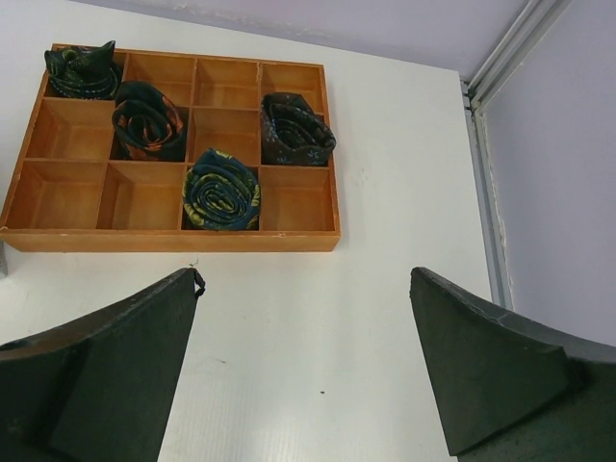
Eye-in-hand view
1. What's the front-to-back distance from the point at (x=458, y=382) to the point at (x=352, y=398), relative to the camera?
1) 6 cm
2) 17 cm
3) 29 cm
4) 10 cm
3) 29 cm
2. How far does the point at (x=325, y=424) lie from the point of view of this shot?
1) 10 cm
2) 38 cm
3) 19 cm
2) 38 cm
3. Which one's nearer, the point at (x=116, y=35) or the point at (x=235, y=305)?
1) the point at (x=235, y=305)
2) the point at (x=116, y=35)
1) the point at (x=235, y=305)
4. Range to the point at (x=30, y=210)?
1) 163 cm
2) 41 cm
3) 20 cm
4) 81 cm
2) 41 cm
5. Give the depth of the point at (x=552, y=401) relative to the camera.
1) 6 cm
2) 4 cm
1) 6 cm
